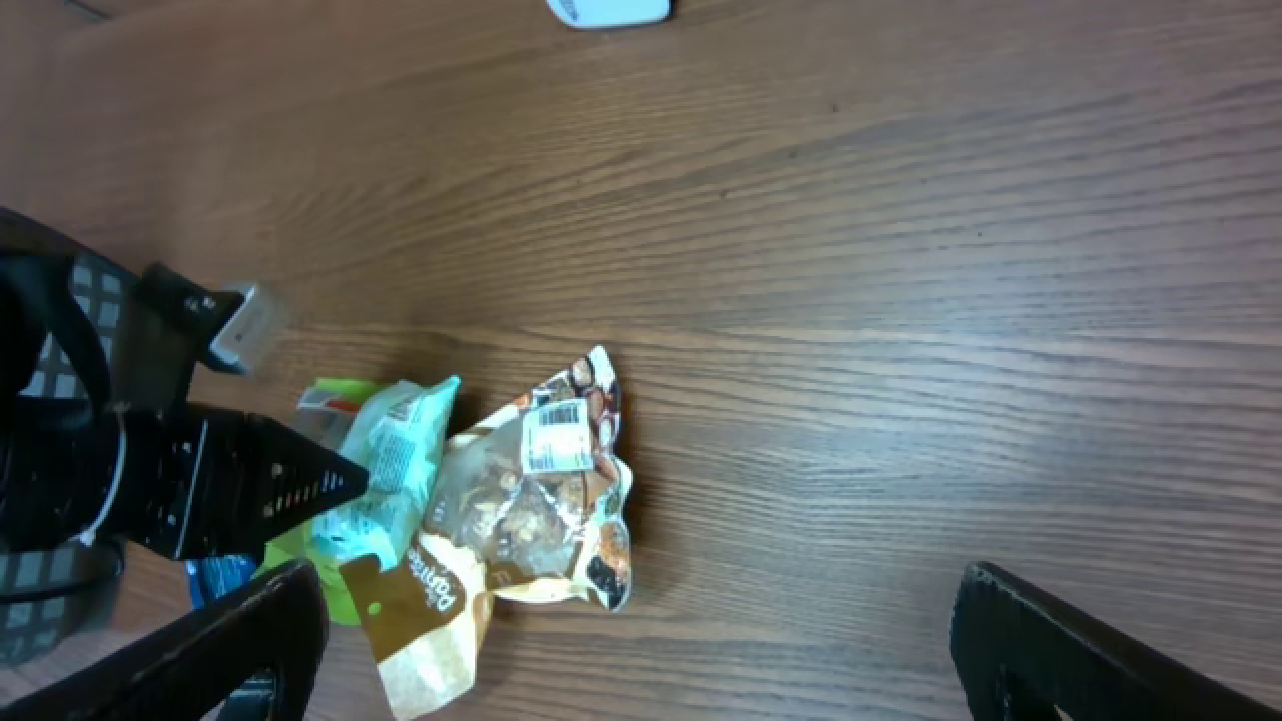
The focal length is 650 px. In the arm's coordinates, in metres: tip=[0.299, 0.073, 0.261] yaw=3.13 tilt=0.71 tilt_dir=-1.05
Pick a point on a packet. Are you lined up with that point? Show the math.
Packet: at (523, 541)
Spot straight below the gripper: (843, 503)
Offset right in the image ≈ -0.177 m
Offset up in the image ≈ -0.026 m
Image right, in the arm's axes = (cos(yaw), sin(yaw)) = (cos(3.13), sin(3.13)) = (-1.000, 0.012)
Image up, in the arm's axes = (-sin(yaw), cos(yaw)) = (-0.012, -1.000)
Move = offset right · image right + offset up · image up = -0.177 · (-1.000, 0.012) + (-0.026) · (-0.012, -1.000) = (0.177, 0.024) m
Target = tip + move = (0.299, 0.073) + (0.177, 0.024) = (0.476, 0.097) m
Length of the move = √(0.177² + 0.024²) = 0.179 m
Lined up (within 0.02 m)? 0.179 ≥ 0.02, so no
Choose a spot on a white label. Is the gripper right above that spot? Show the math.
White label: at (553, 423)
Spot straight below the gripper: (843, 503)
Offset right in the image ≈ -0.163 m
Offset up in the image ≈ 0.043 m
Image right, in the arm's axes = (cos(yaw), sin(yaw)) = (cos(3.13), sin(3.13)) = (-1.000, 0.012)
Image up, in the arm's axes = (-sin(yaw), cos(yaw)) = (-0.012, -1.000)
Move = offset right · image right + offset up · image up = -0.163 · (-1.000, 0.012) + 0.043 · (-0.012, -1.000) = (0.162, -0.045) m
Target = tip + move = (0.299, 0.073) + (0.162, -0.045) = (0.461, 0.028) m
Length of the move = √(0.162² + (-0.045)²) = 0.168 m
Lined up (within 0.02 m)? 0.168 ≥ 0.02, so no
